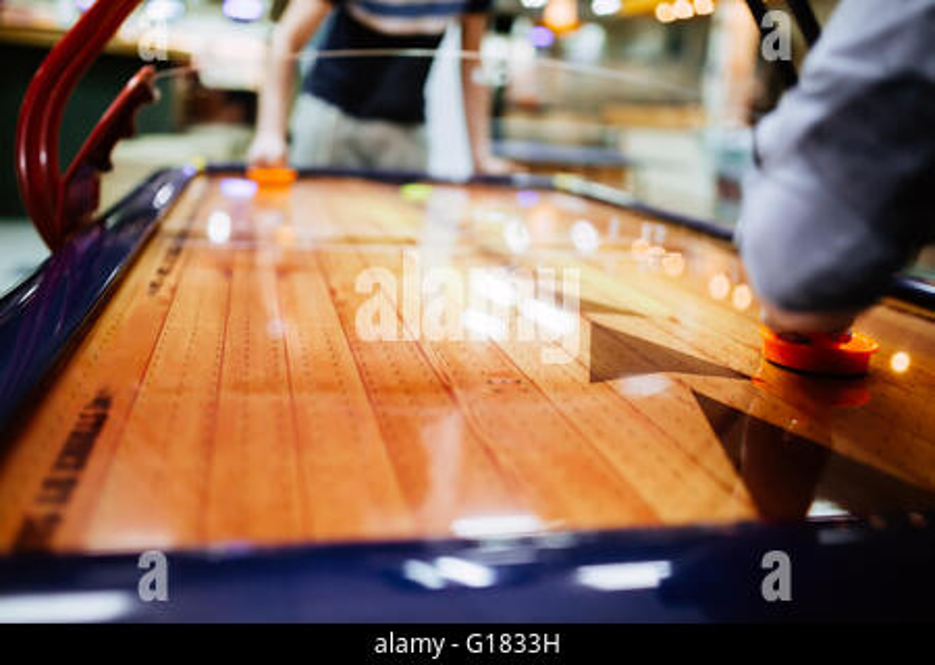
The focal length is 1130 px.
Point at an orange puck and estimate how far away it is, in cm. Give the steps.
Location: (819, 352)
Edges: (763, 348), (875, 352)
Span in the image = √((875 − 763)² + (352 − 348)²) = 112 px
True span ≈ 10.0 cm
Depth = focal length × true span ÷ span in the image = 1130 × 10.0 ÷ 112 = 100.9 cm
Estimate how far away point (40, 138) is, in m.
1.187
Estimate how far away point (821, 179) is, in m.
0.839
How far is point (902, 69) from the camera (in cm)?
82.4
